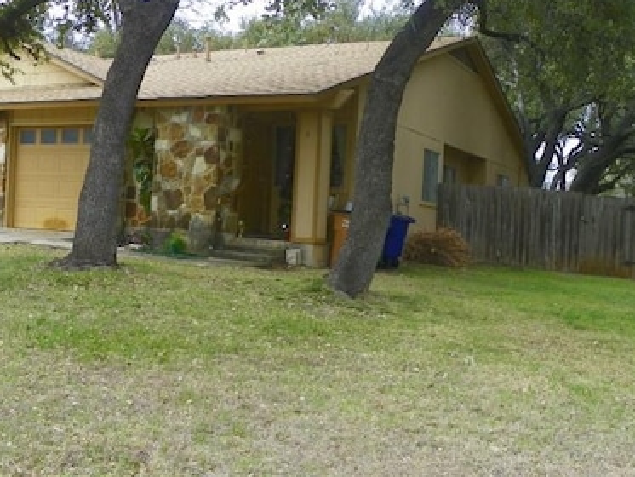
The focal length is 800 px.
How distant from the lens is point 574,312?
10.5 metres

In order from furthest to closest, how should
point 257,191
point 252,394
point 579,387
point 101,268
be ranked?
point 257,191
point 101,268
point 579,387
point 252,394

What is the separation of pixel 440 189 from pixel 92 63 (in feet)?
25.7

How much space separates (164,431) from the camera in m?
4.38

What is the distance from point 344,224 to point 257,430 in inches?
318

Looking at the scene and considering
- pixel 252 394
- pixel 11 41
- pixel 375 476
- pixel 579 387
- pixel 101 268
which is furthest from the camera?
pixel 11 41

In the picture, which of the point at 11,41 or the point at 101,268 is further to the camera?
the point at 11,41

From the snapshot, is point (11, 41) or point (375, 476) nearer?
point (375, 476)

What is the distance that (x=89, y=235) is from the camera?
9.52 metres

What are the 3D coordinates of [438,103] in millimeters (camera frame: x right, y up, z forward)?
(2435, 2740, 16439)

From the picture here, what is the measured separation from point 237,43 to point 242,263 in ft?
61.3

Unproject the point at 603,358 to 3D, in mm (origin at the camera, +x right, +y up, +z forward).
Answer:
(2627, -1108, 7526)

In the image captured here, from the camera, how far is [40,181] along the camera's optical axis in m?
15.4

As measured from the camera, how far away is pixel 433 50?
15277 mm

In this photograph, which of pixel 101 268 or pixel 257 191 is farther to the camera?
pixel 257 191

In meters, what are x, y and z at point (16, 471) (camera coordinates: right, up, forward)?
(-1.43, -1.10, 3.72)

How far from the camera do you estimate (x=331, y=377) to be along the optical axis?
233 inches

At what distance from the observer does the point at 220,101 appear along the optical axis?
12.8m

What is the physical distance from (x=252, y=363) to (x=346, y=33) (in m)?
22.0

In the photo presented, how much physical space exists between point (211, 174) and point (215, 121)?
0.88 meters

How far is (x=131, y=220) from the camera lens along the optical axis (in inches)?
550

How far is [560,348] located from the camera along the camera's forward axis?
785 cm

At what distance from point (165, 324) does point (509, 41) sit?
8254mm
